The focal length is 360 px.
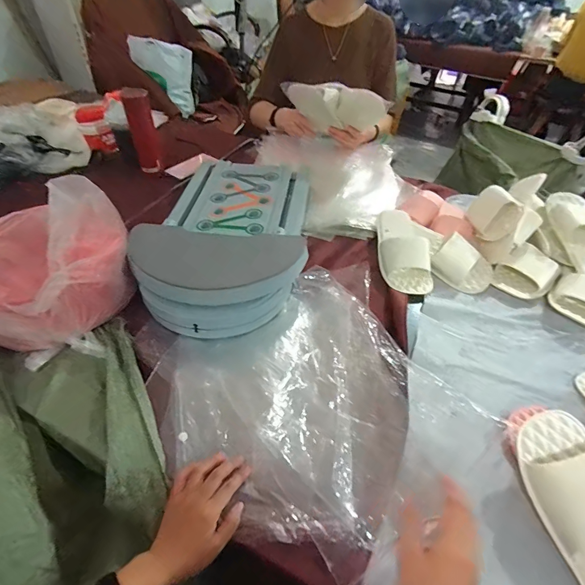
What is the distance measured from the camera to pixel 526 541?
43.7cm

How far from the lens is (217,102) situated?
1802 mm

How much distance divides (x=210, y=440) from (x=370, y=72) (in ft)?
3.733

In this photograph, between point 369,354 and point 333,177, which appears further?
point 333,177

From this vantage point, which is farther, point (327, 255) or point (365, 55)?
point (365, 55)

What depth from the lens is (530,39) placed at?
195.1 cm

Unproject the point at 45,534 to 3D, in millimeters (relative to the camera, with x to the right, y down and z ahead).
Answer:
(-320, 314, 454)

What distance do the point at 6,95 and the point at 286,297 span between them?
1.498 meters

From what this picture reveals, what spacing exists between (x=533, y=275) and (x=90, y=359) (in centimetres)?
84.3

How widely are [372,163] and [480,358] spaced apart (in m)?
0.584

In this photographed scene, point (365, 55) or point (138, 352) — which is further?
point (365, 55)

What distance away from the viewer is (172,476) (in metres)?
0.478

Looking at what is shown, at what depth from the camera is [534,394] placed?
1.908 ft

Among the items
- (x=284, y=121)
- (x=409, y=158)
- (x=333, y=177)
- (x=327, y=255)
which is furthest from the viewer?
(x=409, y=158)

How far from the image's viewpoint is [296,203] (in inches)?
31.85

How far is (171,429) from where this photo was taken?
0.513 metres

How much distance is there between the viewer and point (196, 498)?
1.454 feet

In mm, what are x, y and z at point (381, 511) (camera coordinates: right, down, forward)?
(115, 285, 467)

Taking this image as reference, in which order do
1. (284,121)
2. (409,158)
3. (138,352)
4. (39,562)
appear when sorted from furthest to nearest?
(409,158) > (284,121) > (138,352) > (39,562)

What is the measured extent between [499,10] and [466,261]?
7.293 feet

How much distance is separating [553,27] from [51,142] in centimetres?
261.9

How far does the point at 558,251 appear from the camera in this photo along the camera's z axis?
0.758 meters

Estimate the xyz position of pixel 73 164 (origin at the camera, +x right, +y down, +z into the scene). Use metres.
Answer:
(-0.627, -0.366, 1.003)
